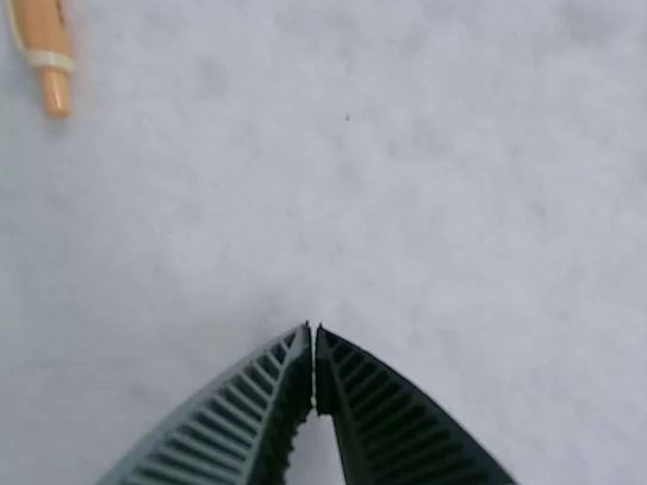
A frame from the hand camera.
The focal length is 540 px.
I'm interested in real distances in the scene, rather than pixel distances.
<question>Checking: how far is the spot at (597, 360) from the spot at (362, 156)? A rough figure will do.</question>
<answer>Close to 9 cm.</answer>
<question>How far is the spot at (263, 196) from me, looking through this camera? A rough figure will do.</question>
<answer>The depth is 16 cm.</answer>
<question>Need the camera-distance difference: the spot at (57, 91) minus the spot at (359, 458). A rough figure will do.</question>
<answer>Looks like 6 cm.</answer>
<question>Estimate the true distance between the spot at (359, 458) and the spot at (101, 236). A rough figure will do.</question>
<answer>11 cm or so.</answer>
